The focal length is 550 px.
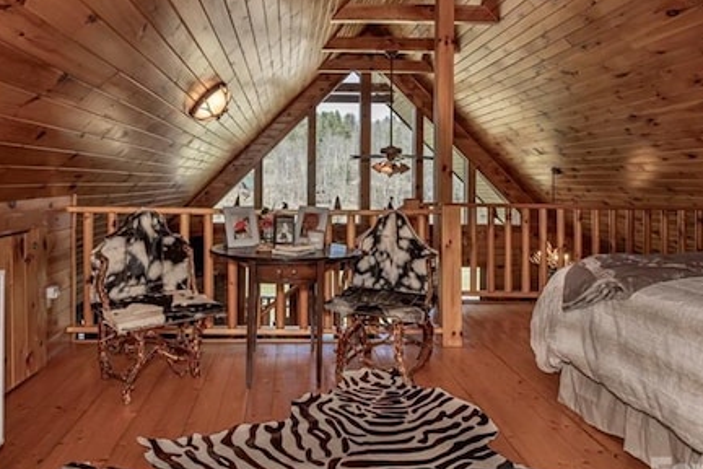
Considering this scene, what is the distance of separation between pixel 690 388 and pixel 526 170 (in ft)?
20.0

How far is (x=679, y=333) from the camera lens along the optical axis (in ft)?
6.59

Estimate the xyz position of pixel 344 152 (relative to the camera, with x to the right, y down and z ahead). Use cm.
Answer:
(-13, -128, 846)

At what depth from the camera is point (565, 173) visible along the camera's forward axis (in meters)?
6.83

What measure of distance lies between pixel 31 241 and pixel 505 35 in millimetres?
4325

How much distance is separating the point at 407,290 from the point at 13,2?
2380mm

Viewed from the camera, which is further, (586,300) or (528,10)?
(528,10)

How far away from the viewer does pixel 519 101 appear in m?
6.05

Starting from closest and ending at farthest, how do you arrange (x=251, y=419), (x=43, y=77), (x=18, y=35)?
(x=18, y=35) → (x=43, y=77) → (x=251, y=419)

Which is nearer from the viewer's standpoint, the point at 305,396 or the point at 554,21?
the point at 305,396

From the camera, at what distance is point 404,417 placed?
257cm

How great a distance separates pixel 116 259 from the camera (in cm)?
291

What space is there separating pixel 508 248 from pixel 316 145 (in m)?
4.36

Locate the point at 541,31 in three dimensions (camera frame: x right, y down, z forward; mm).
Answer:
(1575, -1704, 4670)

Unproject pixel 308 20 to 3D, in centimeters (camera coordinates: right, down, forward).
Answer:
(-35, -170, 424)

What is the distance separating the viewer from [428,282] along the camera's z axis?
10.3ft

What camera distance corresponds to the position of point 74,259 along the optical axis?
361 cm

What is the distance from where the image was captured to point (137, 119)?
3.17 metres

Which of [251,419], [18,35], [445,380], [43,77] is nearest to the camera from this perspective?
[18,35]

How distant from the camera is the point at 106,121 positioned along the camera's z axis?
282 centimetres

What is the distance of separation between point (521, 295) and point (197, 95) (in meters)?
3.10

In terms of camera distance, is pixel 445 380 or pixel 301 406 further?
pixel 445 380

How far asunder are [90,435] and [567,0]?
413cm
